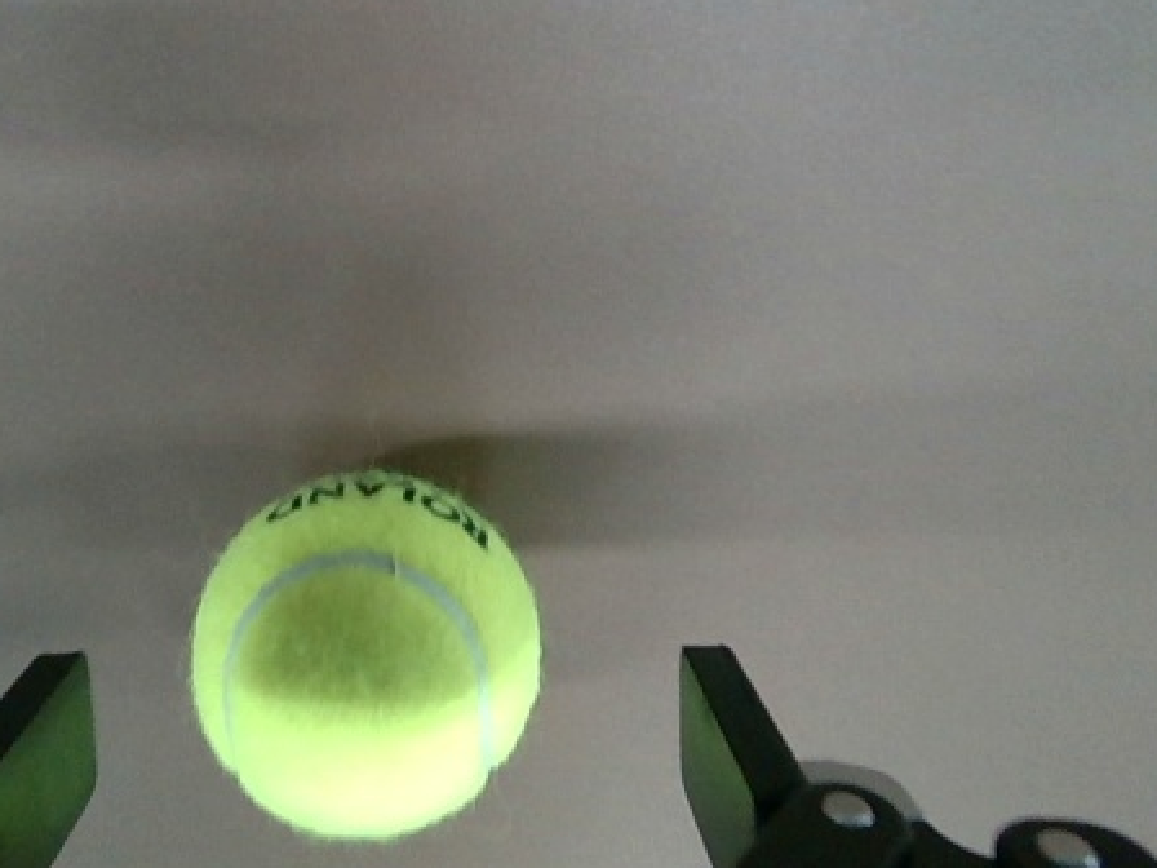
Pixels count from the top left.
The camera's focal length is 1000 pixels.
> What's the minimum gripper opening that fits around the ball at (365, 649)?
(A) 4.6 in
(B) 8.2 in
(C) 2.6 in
C
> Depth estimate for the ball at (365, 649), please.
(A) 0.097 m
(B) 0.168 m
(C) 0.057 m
B
